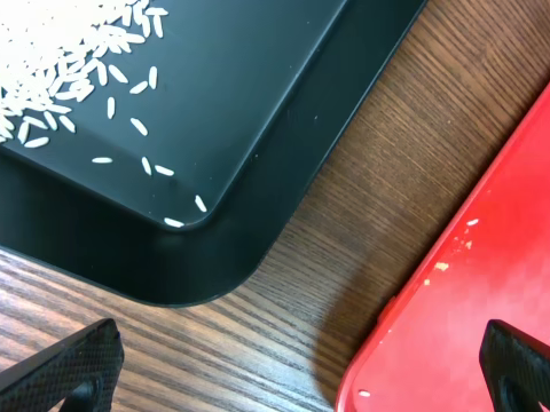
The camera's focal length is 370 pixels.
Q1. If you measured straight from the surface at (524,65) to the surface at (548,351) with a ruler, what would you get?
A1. 0.145 m

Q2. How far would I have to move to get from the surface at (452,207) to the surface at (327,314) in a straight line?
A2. 0.078 m

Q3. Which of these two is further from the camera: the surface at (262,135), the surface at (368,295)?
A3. the surface at (368,295)

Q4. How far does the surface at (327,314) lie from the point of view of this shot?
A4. 0.171 m

